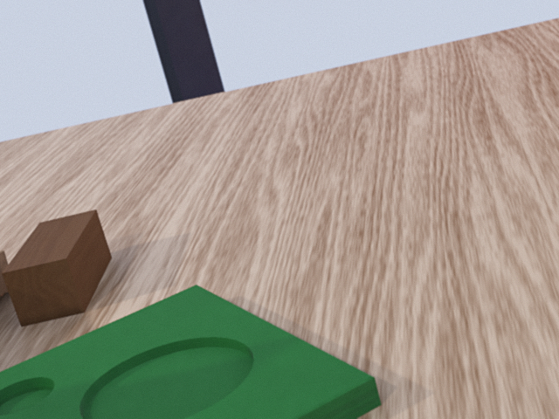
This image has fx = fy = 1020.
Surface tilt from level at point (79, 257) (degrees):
90
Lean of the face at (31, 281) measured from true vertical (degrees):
0
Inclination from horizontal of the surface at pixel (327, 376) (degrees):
0
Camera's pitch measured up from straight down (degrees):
72
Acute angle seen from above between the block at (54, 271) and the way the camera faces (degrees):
6
